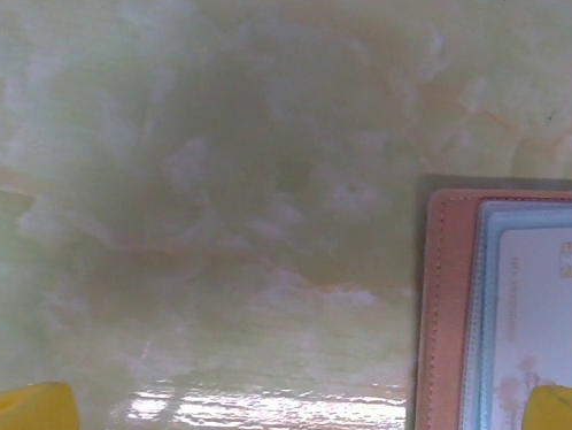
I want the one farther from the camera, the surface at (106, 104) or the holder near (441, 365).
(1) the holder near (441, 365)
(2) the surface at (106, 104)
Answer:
1
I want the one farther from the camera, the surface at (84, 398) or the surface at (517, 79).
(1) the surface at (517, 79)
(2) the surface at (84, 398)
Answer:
1
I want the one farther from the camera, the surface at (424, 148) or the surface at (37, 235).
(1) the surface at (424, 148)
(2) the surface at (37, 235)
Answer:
1
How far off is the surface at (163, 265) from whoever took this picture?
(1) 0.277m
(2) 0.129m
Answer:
2
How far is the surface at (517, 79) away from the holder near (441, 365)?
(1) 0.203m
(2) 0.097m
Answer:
2
